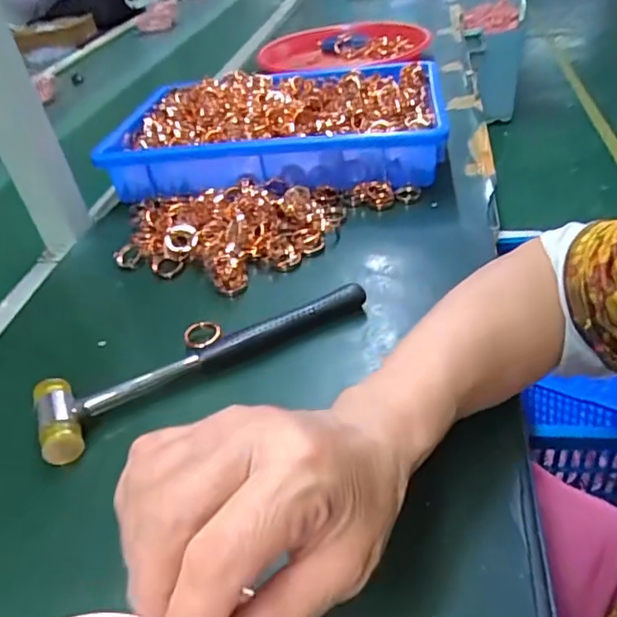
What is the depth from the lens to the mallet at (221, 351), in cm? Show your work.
Edges: (39, 450), (355, 282)
Actual size across the line of sight ≈ 25.6 cm
Apparent size = sqrt((355 - 39)^2 + (450 - 282)^2) = 358 px
Focal length ≈ 550 px
Depth = focal length * actual size / apparent size = 550 * 25.6 / 358 = 39.3 cm
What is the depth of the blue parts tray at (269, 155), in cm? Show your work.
Edges: (92, 150), (448, 132)
Actual size across the line of sight ≈ 41.7 cm
Apparent size = sqrt((448 - 92)^2 + (150 - 132)^2) = 356 px
Depth = focal length * actual size / apparent size = 550 * 41.7 / 356 = 64.4 cm
